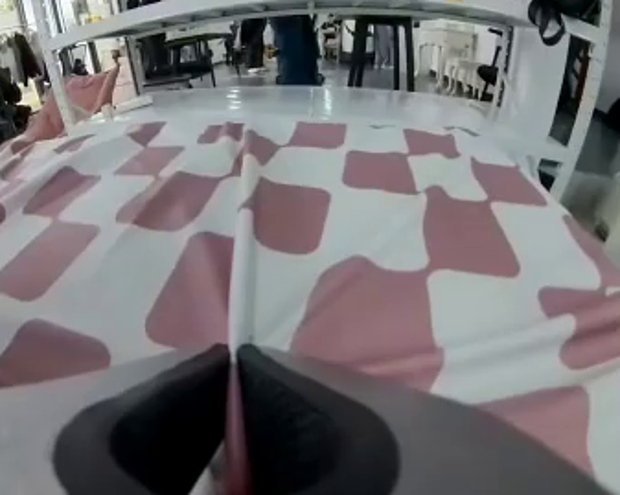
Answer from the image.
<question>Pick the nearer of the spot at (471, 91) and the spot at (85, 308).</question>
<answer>The spot at (85, 308)</answer>
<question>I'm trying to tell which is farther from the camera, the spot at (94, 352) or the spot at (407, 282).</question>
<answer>The spot at (407, 282)</answer>
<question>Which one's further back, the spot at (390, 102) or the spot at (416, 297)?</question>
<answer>The spot at (390, 102)</answer>
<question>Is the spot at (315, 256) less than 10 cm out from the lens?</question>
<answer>No</answer>
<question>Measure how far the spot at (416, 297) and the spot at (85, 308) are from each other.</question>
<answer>About 22.4 cm</answer>
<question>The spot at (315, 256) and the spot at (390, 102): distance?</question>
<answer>About 110.9 cm</answer>
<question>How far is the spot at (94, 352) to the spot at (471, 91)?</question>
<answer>About 422.4 cm</answer>
